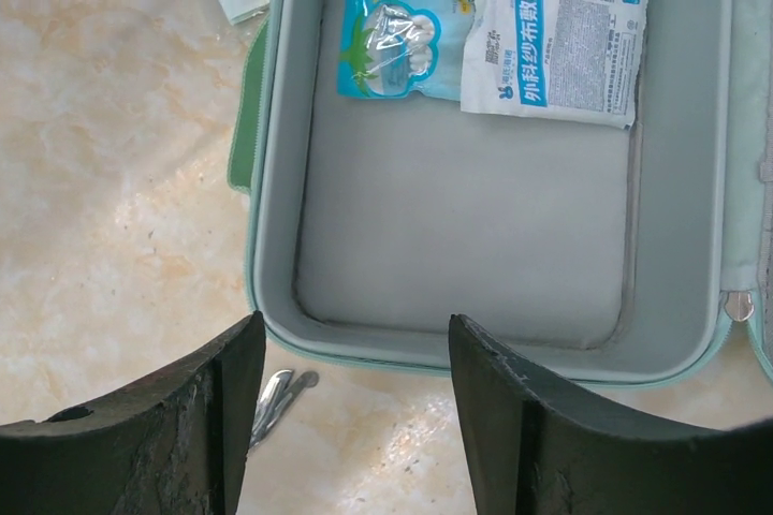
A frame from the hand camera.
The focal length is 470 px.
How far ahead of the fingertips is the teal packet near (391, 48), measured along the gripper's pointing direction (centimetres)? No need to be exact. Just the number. 20
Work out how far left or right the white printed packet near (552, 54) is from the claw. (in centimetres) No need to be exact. right by 11
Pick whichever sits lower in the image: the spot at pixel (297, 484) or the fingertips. The spot at pixel (297, 484).
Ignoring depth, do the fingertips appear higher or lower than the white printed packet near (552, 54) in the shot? Lower.
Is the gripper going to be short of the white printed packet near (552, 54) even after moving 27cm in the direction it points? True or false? False.
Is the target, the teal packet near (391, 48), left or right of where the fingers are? right
